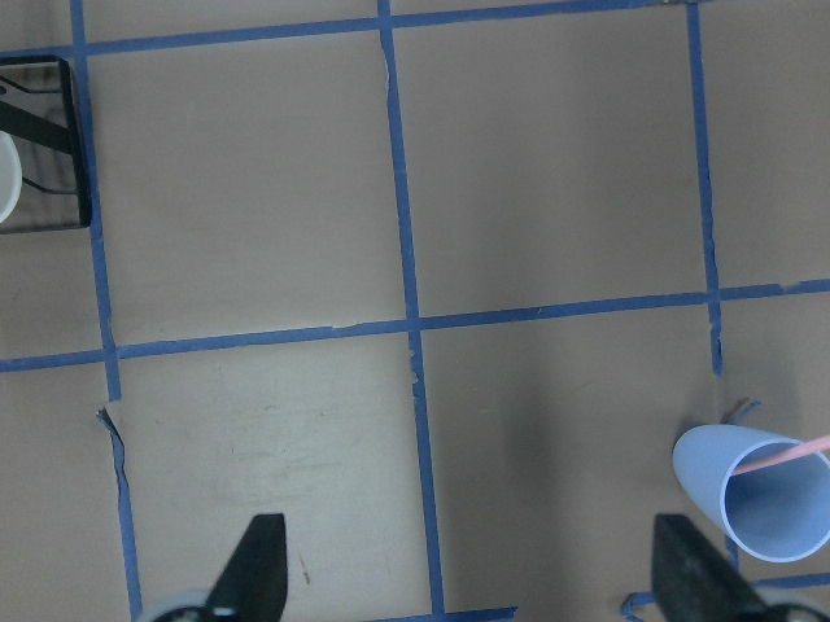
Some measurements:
The approach-axis offset between the TCP and the blue cup near 773,508 is 26 cm.
Relative to the jaws, the side-to-side position of the blue cup near 773,508 is 24 cm right.
